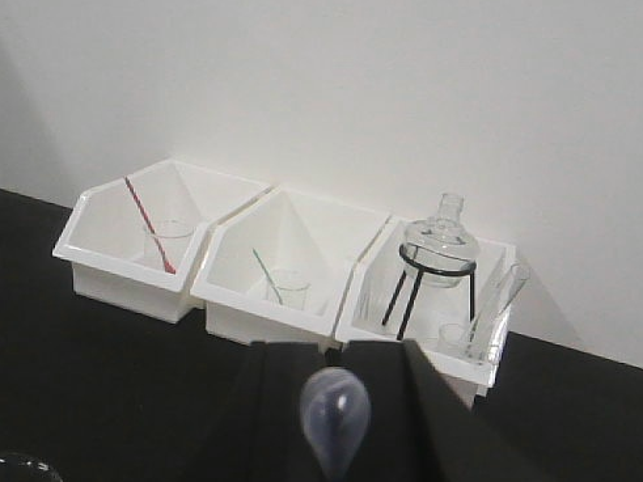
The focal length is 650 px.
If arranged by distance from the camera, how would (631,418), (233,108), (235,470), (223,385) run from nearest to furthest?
(235,470), (223,385), (631,418), (233,108)

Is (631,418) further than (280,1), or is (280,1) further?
(280,1)

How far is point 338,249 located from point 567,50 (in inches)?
14.18

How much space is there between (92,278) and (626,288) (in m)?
0.610

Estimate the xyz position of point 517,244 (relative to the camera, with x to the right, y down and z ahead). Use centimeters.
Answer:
(23.8, 0.4, 78.2)

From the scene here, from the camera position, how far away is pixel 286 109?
81.4 centimetres

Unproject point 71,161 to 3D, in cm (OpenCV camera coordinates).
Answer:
(-36.0, -11.5, 93.8)

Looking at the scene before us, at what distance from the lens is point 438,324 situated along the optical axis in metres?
0.694

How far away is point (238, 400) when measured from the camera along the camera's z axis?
10.1 cm

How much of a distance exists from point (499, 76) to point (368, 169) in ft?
0.627

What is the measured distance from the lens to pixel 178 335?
691 mm

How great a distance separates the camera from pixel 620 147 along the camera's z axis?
2.337ft

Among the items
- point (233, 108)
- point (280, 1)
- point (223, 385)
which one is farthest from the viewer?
point (233, 108)

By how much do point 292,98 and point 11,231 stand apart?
0.412 m

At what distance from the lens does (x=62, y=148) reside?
93.5 centimetres

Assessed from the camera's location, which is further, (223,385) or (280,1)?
(280,1)

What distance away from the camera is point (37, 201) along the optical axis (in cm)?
97.2

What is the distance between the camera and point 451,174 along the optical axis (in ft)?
2.551

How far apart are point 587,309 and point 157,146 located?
0.595m

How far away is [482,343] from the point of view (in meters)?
0.627

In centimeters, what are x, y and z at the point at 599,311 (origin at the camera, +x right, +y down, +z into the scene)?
(33.3, 8.4, 77.8)

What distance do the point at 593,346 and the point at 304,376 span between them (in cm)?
77.5

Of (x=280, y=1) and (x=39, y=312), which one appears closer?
(x=39, y=312)
